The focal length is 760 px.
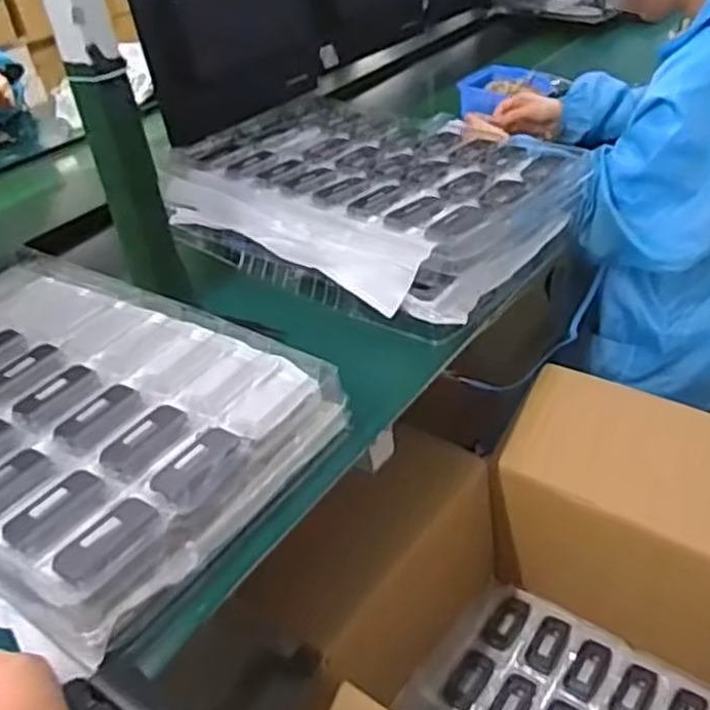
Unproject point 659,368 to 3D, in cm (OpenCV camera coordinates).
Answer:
(44.3, 1.9, 106.9)

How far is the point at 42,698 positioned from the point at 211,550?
0.150 metres

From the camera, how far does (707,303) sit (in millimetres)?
979

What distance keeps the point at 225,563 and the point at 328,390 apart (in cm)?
17.8

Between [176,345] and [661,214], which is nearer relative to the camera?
[176,345]

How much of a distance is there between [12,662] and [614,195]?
2.642ft

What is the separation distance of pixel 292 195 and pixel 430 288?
9.14 inches

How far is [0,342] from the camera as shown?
796 millimetres

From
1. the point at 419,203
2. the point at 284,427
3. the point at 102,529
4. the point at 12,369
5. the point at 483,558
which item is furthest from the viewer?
the point at 483,558

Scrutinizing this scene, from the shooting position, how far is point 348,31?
151.7 cm

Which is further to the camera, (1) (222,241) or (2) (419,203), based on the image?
(1) (222,241)

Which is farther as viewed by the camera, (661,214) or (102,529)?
(661,214)

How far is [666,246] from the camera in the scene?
0.938 meters

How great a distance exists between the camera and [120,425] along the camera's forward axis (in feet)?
2.207

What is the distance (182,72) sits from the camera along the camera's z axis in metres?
1.189

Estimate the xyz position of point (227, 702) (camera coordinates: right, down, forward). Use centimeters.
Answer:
(-21.2, 58.6, 131.8)

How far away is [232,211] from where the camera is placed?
0.967 meters

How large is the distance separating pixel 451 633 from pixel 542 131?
2.569 feet

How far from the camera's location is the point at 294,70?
1.397m

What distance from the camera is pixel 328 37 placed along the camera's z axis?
1.467 metres

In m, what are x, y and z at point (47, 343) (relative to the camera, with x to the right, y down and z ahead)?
(-0.310, -0.014, 0.792)

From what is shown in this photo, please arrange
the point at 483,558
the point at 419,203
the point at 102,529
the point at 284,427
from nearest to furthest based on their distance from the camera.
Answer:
the point at 102,529 < the point at 284,427 < the point at 419,203 < the point at 483,558

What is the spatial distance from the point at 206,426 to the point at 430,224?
340 millimetres
